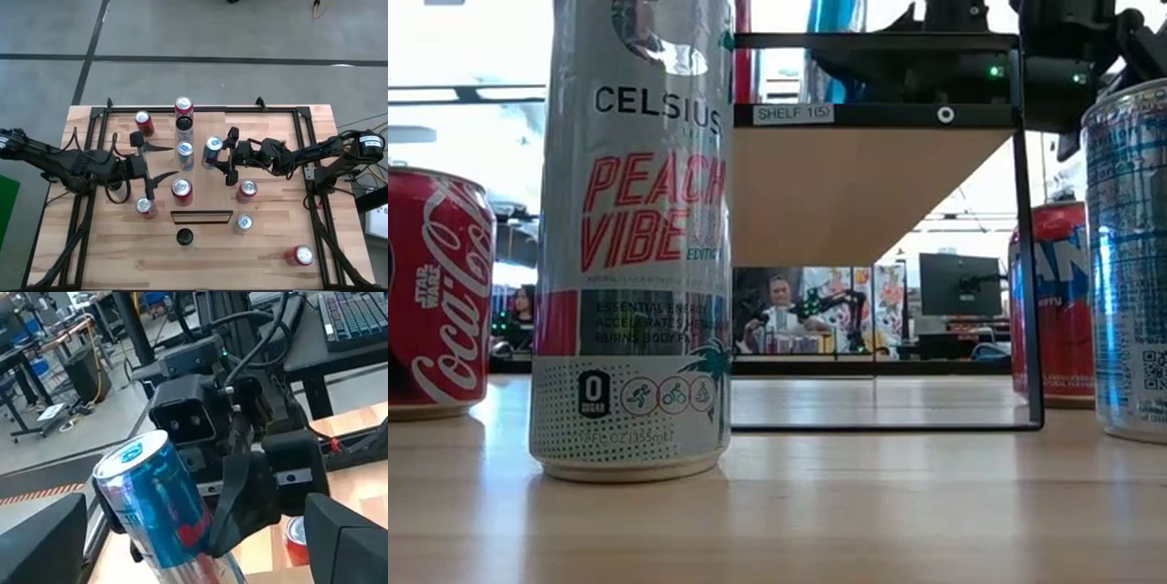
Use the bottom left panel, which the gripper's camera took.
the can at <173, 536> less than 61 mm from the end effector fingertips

Nope.

